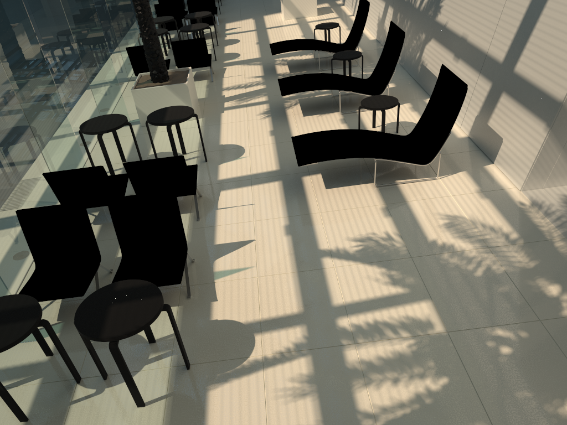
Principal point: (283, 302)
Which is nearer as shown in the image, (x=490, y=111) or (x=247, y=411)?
(x=247, y=411)

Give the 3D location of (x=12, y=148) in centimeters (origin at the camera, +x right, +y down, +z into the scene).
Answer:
(-316, -179, 562)

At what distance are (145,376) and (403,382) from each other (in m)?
2.19

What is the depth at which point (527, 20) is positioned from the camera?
19.3 ft

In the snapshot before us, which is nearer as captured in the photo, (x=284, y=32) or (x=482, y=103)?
(x=482, y=103)

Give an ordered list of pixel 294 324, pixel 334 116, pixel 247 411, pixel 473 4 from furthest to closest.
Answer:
pixel 334 116, pixel 473 4, pixel 294 324, pixel 247 411

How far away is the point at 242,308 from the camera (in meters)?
4.76

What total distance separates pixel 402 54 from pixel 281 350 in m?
8.34

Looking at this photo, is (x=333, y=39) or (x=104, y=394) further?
(x=333, y=39)

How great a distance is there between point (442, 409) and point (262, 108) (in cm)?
706

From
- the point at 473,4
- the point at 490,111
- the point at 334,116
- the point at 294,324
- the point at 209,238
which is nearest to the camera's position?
the point at 294,324

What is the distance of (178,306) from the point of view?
192 inches

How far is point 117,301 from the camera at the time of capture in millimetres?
3797

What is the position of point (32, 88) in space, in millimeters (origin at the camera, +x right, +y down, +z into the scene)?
(-3033, -2586, 5830)

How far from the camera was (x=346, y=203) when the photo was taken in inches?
239

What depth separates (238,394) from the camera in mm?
3958

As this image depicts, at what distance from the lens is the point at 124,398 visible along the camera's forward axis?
405 centimetres

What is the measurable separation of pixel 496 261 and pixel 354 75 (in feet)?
21.4

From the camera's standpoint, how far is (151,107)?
862cm

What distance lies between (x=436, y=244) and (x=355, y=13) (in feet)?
37.7

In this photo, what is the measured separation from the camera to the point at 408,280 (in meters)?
4.83

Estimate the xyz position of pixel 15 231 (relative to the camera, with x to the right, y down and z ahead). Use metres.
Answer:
(-3.03, -0.81, 5.46)

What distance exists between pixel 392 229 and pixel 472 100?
307 centimetres
